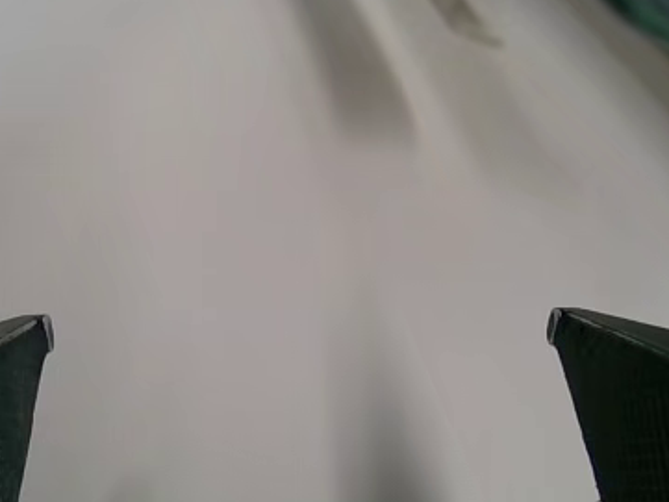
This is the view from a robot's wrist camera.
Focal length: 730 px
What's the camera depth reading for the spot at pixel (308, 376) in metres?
approx. 0.145 metres
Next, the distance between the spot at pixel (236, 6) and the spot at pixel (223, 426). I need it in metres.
approx. 0.159 metres
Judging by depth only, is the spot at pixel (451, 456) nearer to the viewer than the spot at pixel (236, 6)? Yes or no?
yes
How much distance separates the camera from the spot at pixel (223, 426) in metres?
approx. 0.131 metres
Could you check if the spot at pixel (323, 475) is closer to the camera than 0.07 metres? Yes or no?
no
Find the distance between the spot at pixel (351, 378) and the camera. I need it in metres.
approx. 0.147 metres
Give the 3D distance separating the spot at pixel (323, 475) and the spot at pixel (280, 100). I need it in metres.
approx. 0.117 metres
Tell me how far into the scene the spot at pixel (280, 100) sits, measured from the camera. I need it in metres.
approx. 0.211 metres
